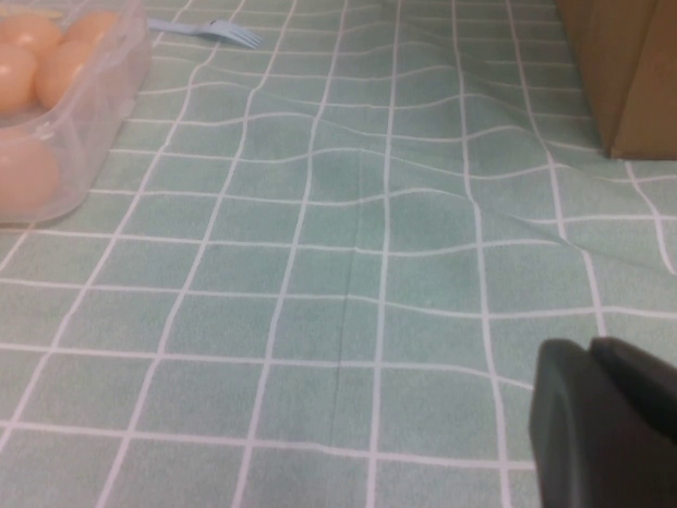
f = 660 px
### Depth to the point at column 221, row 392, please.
About 0.262 m.

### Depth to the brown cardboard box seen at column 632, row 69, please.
About 0.351 m.

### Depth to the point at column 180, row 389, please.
About 0.265 m.

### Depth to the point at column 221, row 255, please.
About 0.328 m.

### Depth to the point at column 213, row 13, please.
About 0.573 m.

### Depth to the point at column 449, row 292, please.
About 0.300 m.

